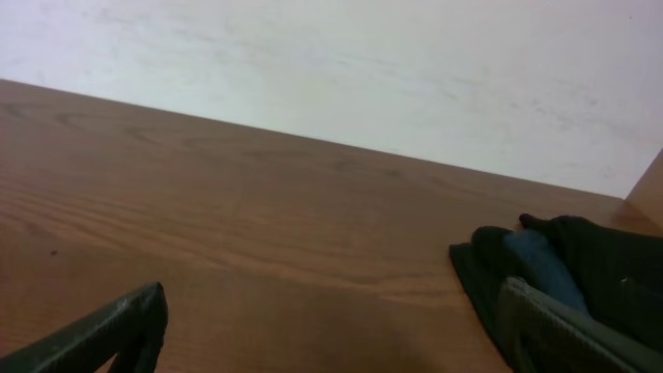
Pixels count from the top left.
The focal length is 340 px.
Operator: Should the blue cloth seen at x=528, y=244 be slid right or left to be centred horizontally, assuming the camera doesn't move?
Robot: left
Operator: As pictured, is the black garment seen at x=611, y=258 to the left or the right of the gripper fingers?
Robot: right
Operator: Does pushing the gripper 4.1 in ahead make its fingertips undershoot the black garment seen at x=611, y=258?
Robot: yes
